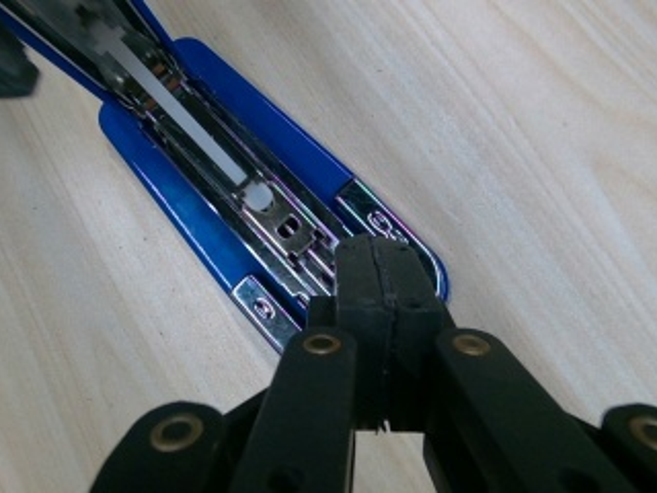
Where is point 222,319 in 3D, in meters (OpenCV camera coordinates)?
(-0.036, 0.025, 0.151)

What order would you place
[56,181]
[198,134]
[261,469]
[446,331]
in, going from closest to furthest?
1. [261,469]
2. [446,331]
3. [198,134]
4. [56,181]

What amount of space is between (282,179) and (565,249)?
9.5 centimetres

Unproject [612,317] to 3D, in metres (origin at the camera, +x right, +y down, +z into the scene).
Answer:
(0.090, 0.022, 0.140)

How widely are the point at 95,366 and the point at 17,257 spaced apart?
0.051 m

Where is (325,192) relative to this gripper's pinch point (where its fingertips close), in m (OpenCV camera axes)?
(-0.011, -0.024, 0.032)

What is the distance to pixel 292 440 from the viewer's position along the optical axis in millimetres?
47

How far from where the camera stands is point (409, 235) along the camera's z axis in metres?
0.140

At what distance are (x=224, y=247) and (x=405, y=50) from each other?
0.097 metres

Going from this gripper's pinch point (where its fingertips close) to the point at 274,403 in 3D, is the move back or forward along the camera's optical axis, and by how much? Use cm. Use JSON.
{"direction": "back", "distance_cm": 6.1}

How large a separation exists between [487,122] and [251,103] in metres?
0.083

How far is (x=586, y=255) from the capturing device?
144mm

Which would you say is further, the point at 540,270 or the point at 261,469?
the point at 540,270

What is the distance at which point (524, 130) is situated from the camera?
6.04 inches

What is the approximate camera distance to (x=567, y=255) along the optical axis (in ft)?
0.473

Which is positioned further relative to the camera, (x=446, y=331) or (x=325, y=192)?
(x=325, y=192)

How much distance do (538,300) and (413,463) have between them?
0.065 meters

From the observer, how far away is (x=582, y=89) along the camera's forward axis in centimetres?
15.4

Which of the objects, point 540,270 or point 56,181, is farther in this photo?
point 56,181

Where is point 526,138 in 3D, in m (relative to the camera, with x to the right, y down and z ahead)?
(0.068, -0.037, 0.153)

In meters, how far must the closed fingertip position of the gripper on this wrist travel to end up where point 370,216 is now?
0.032

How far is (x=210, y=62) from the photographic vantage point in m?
0.159

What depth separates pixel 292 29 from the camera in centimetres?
16.9

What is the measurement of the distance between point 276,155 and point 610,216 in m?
0.112

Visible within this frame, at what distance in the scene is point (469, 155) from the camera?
0.504 feet

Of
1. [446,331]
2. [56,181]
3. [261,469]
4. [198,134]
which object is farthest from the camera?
[56,181]

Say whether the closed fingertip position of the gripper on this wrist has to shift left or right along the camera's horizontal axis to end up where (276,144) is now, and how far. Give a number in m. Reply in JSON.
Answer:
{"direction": "left", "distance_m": 0.027}
